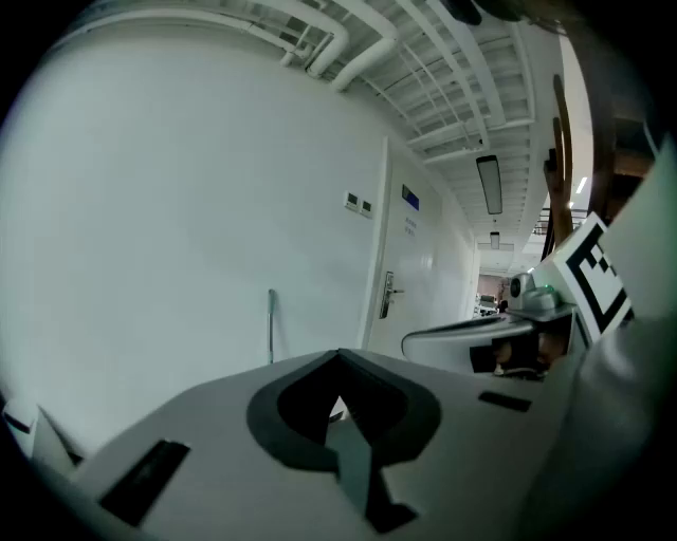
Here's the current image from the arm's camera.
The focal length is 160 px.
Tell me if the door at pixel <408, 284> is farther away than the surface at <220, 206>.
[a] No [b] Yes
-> b
